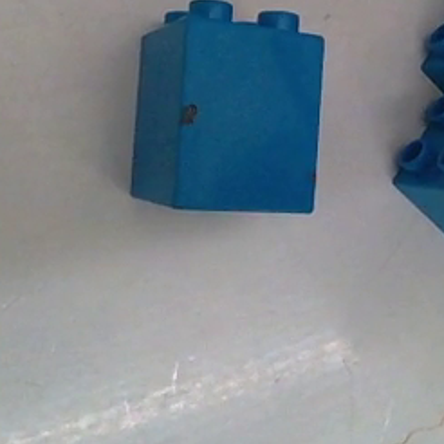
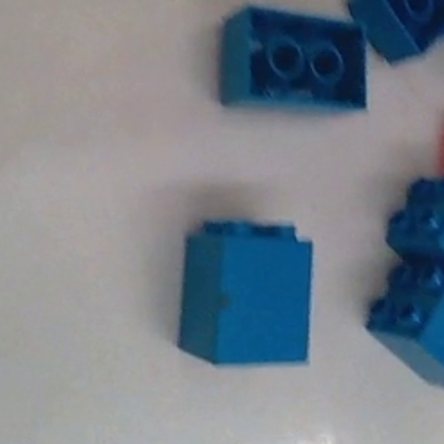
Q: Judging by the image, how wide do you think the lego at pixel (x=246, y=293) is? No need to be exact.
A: 42 millimeters
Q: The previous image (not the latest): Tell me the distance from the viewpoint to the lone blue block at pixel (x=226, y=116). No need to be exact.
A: 142 millimeters
